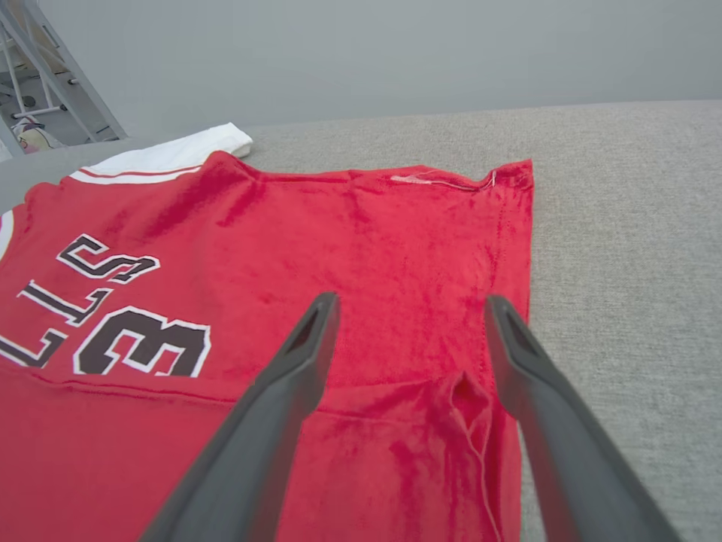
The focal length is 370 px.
**Question:** Where in the image can you see the jersey? Don't guess: give 'unknown' if it isn't shown.
**Answer:** (294, 240)

